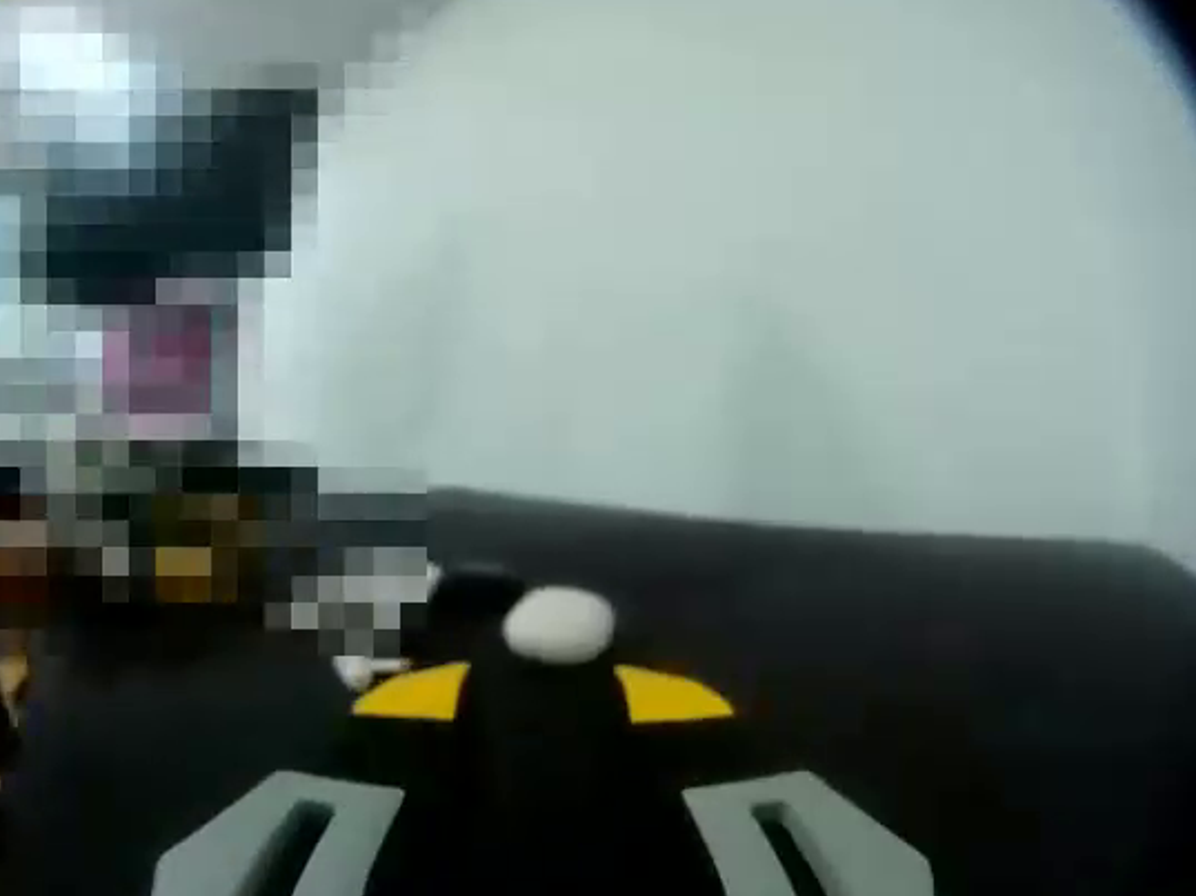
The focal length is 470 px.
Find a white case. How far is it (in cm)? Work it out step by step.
Position in the image: (559, 621)
Edge pixels: (502, 618), (612, 632)
Span in the image = √((612 − 502)² + (632 − 618)²) = 111 px
Physical span ≈ 5.5 cm
Distance from the camera = focal length × physical span ÷ span in the image = 470 × 5.5 ÷ 111 = 23.3 cm
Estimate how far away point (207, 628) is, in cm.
20.9
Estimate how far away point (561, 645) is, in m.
0.204
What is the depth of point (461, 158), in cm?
84.5
